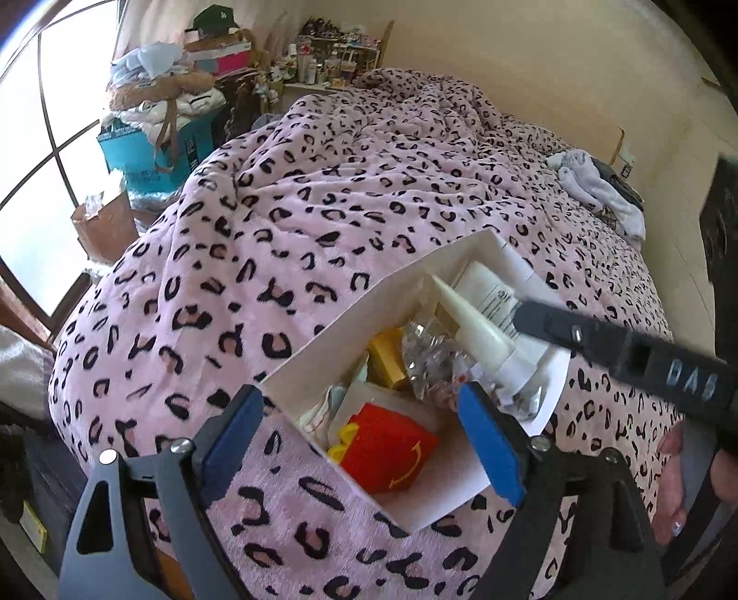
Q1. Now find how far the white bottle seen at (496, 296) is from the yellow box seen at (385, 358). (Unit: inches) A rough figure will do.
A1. 4 in

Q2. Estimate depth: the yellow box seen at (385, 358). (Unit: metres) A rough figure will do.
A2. 0.23 m

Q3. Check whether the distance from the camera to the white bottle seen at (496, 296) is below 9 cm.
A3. No

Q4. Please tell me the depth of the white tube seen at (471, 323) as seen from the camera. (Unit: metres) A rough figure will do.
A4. 0.18 m

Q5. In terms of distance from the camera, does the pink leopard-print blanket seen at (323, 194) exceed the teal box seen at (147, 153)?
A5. No

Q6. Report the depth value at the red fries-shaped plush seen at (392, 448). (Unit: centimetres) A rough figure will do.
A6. 16 cm

